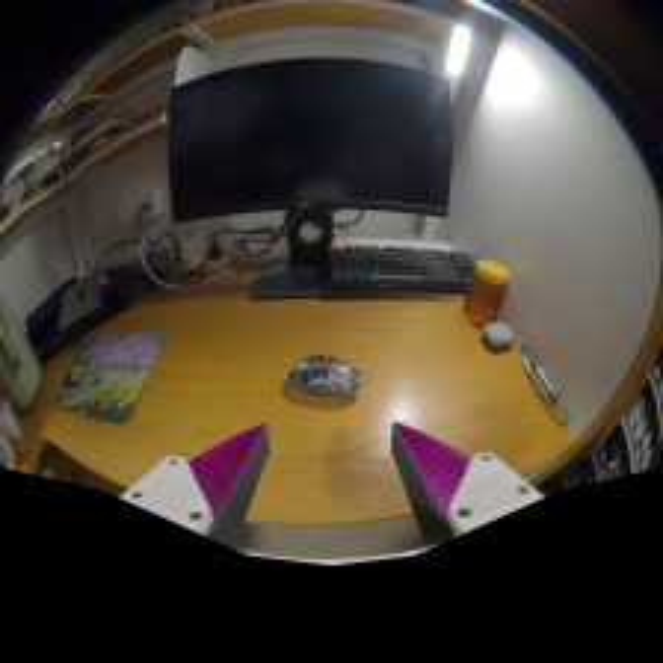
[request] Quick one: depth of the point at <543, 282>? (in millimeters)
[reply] 338 millimeters, roughly.
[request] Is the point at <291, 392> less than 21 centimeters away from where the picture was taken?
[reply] Nope.
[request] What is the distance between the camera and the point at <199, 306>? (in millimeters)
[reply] Approximately 508 millimeters.
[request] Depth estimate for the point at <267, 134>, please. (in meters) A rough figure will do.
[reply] It's 0.35 meters away.
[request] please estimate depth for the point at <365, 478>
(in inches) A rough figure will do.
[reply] It's roughly 10 inches from the lens.
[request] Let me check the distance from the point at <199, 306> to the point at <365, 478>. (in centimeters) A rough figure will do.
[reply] The distance is about 47 centimeters.
